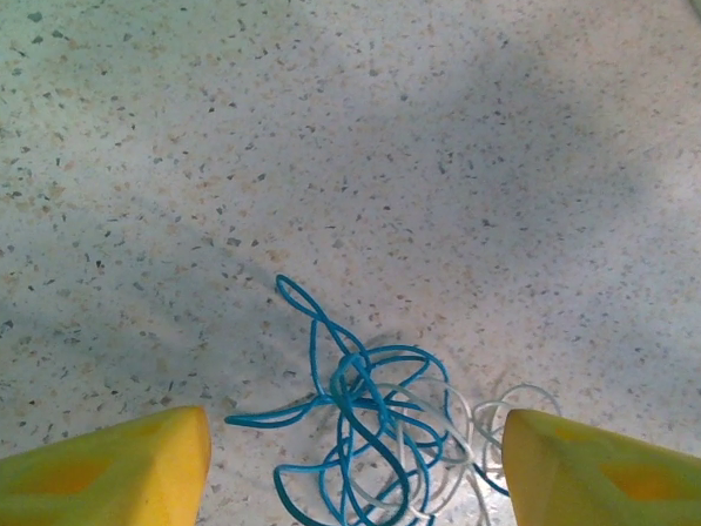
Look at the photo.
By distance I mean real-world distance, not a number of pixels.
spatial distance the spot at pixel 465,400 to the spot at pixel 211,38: 7.0 inches.
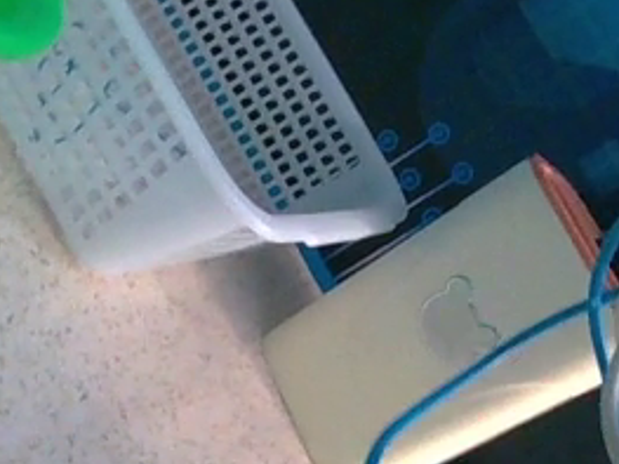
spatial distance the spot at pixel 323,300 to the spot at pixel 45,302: 7.3 inches.
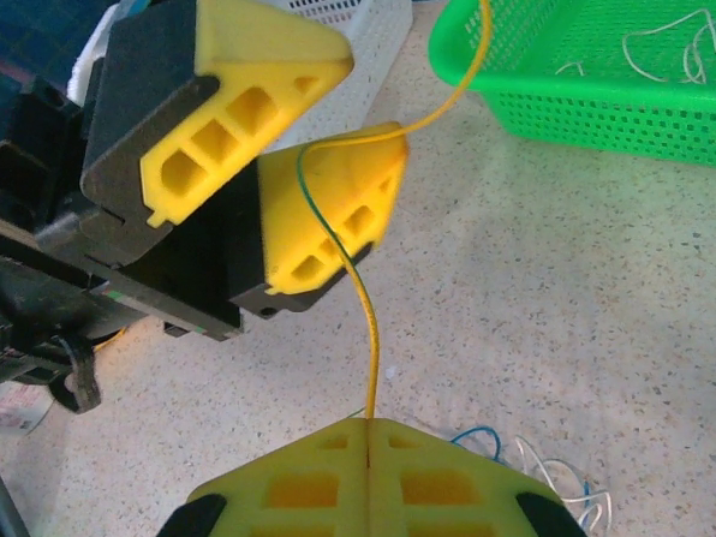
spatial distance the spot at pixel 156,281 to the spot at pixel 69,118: 2.1 inches.
